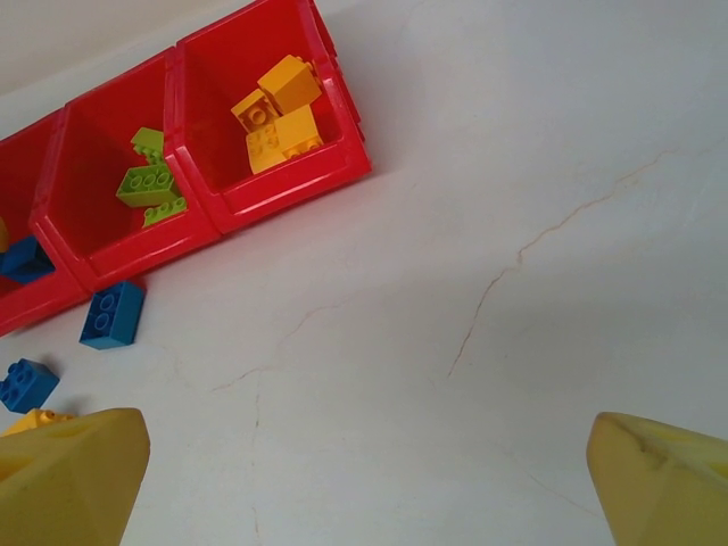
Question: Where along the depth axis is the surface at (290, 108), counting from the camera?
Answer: roughly 37.8cm

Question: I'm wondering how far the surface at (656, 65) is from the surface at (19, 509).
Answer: roughly 38.3cm

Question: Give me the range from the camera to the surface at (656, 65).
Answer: roughly 29.8cm

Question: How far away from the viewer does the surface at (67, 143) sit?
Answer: roughly 37.0cm

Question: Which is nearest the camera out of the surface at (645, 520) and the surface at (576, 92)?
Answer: the surface at (645, 520)

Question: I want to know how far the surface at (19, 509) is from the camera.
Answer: roughly 6.2cm

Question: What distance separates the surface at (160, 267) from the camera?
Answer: roughly 37.4cm

